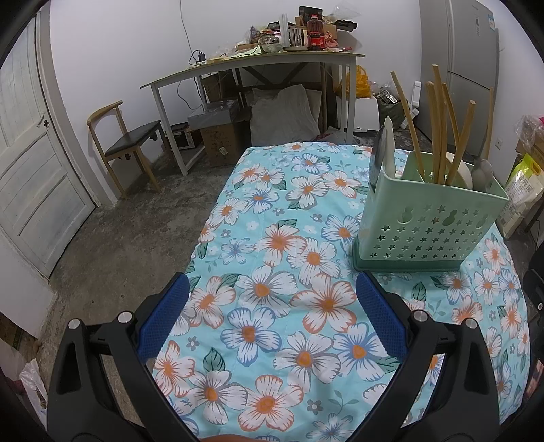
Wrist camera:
Query: camera distance: point (274, 200) less than point (315, 131)? Format: JSON
Result: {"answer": true}
Query: In this photo, does point (276, 157) lie less than 90 centimeters from the point the shot was taken from? Format: JSON
Result: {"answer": true}
Query: which one closer to camera, point (165, 239) or point (204, 193)? Format: JSON
Result: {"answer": "point (165, 239)"}
Query: What's nearer the camera in this picture, point (294, 263) or point (177, 176)? Format: JSON
Result: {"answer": "point (294, 263)"}
Query: Any idea how far point (204, 193) is from point (315, 131), in cm? Format: JSON
Result: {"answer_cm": 90.8}
Query: Find the real distance, not the image one, between point (294, 263) and point (276, 157). (Unit: cm) Format: JSON
Result: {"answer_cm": 26.7}
